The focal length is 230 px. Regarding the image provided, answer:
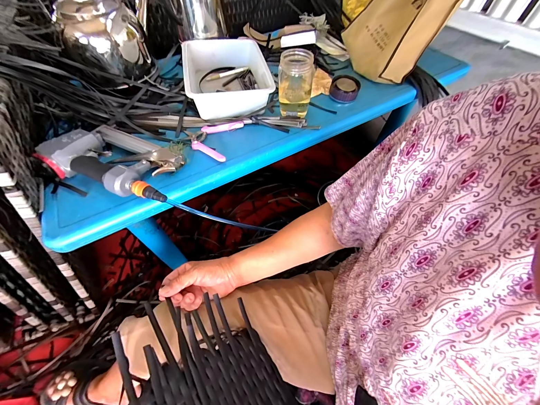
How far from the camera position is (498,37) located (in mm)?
705

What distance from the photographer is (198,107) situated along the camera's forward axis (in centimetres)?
55.0

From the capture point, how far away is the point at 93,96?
0.518 m

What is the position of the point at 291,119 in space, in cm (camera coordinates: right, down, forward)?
(5.2, -20.2, 56.4)

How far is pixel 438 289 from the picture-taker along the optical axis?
167 mm

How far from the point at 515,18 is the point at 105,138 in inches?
44.99

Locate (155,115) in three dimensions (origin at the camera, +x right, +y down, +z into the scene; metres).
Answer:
(-0.290, -0.219, 0.589)

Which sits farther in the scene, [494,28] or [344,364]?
[494,28]

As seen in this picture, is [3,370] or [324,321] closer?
[324,321]

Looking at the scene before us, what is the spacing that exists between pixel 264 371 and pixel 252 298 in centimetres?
11.2

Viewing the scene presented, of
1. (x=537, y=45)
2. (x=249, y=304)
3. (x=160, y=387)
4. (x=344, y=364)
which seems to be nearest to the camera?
(x=160, y=387)

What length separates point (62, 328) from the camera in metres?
0.745

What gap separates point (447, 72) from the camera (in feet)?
2.392

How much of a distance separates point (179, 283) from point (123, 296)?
60.9cm

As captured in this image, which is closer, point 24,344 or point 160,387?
point 160,387

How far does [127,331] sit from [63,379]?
1.192 feet

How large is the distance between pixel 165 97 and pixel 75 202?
35.0 centimetres

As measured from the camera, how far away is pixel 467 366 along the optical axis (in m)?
0.161

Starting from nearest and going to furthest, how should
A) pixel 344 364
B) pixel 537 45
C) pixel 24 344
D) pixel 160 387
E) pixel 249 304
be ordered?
pixel 160 387 → pixel 344 364 → pixel 249 304 → pixel 537 45 → pixel 24 344

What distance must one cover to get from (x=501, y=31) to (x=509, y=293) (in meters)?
0.953

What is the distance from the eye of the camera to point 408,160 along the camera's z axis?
7.57 inches

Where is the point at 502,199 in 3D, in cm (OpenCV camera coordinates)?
(14.7, -0.2, 14.7)

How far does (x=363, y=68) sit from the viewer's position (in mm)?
713
